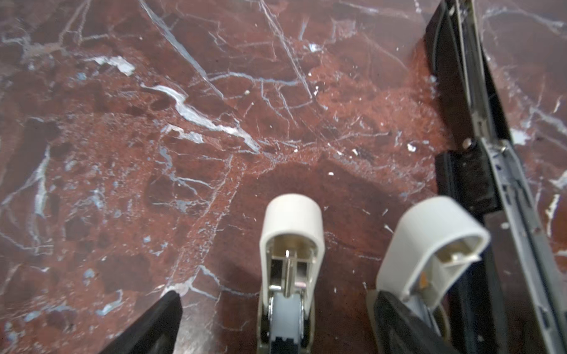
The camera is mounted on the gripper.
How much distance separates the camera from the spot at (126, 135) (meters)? roughly 0.166 meters
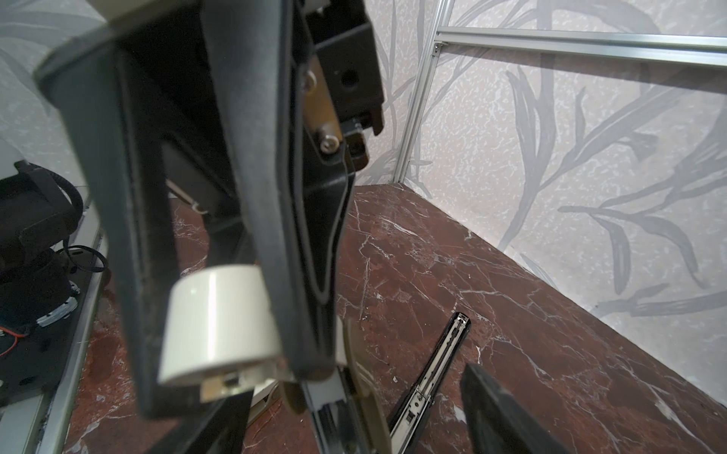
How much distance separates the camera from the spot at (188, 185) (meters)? roughly 0.082 meters
